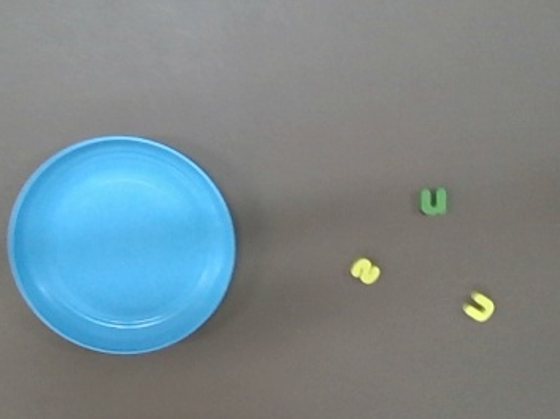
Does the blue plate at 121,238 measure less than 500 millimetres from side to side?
Yes
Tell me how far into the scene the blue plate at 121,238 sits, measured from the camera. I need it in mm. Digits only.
561
